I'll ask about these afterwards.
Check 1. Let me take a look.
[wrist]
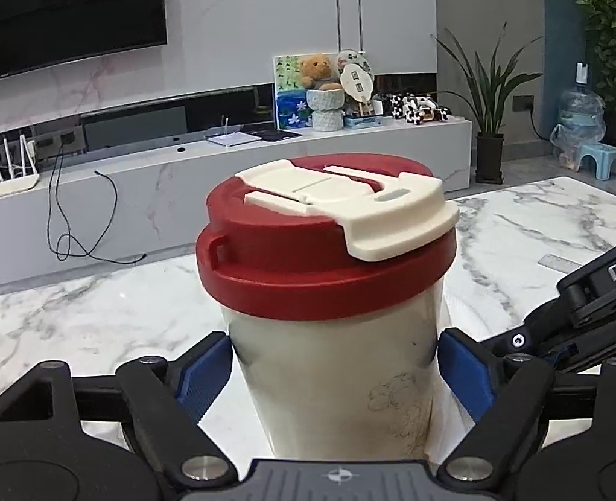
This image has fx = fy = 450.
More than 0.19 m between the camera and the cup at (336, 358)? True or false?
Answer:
false
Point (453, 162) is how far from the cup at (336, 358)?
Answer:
Estimated: 1.79 m.
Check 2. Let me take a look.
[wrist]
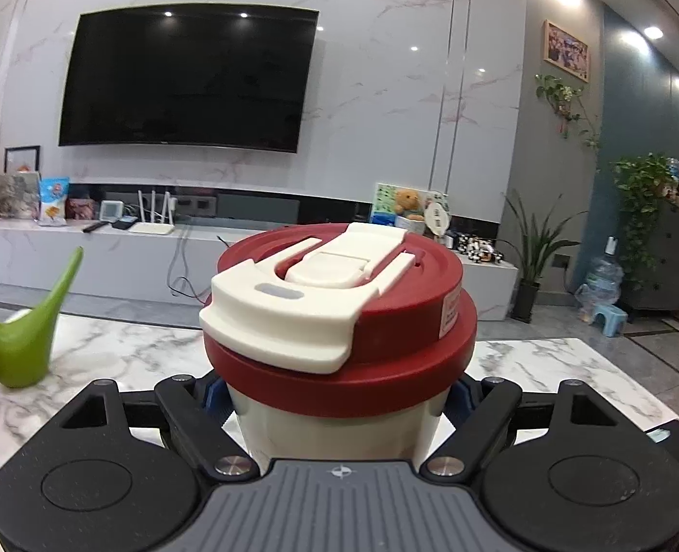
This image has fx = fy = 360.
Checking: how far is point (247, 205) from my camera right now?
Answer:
1.63 m, roughly.
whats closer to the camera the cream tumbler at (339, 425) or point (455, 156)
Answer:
The cream tumbler at (339, 425) is the nearer one.
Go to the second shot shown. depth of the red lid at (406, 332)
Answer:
The camera is 0.08 m from the red lid at (406, 332).
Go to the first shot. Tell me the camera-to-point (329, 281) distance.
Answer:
Looks like 0.10 m.
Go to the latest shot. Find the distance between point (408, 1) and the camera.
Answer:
Around 1.40 m.
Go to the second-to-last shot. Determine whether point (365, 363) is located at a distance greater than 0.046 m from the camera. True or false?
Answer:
true
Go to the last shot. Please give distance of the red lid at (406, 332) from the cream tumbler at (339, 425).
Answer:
That's roughly 0.03 m.
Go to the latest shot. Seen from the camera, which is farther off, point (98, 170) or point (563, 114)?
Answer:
Point (563, 114), it's more distant.
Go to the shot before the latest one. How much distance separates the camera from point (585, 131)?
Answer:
About 2.01 m.
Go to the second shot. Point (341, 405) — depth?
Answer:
Maybe 0.08 m.
